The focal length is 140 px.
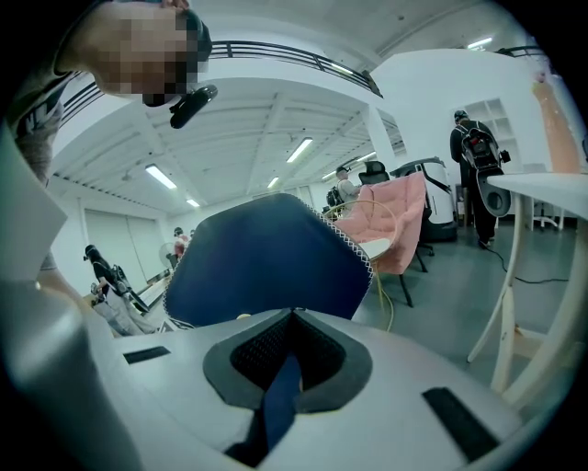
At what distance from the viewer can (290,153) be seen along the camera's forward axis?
3.690 metres

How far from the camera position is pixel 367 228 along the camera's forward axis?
1.162m

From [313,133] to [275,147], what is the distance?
40.47 inches

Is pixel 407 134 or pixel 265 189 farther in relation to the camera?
pixel 265 189

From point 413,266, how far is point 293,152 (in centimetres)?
336.3

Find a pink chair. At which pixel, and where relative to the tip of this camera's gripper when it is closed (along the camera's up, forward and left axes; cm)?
[390,222], offset (18.3, 92.6, -83.0)

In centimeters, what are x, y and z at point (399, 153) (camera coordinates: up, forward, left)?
(321.4, 404.0, -401.1)

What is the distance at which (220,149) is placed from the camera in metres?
2.441

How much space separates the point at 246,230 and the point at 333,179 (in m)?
5.742

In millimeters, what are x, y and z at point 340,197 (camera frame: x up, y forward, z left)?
(684, 2241, -791)

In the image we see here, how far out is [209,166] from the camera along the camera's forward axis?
292.6cm

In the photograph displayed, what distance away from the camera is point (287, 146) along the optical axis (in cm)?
328.5

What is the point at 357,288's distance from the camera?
0.730ft

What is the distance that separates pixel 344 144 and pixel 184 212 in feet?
20.407

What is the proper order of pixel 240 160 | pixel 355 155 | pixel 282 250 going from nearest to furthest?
pixel 282 250, pixel 240 160, pixel 355 155

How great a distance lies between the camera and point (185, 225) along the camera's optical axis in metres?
4.310

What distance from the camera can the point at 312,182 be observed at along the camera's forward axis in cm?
549.9

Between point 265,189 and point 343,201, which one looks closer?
point 343,201
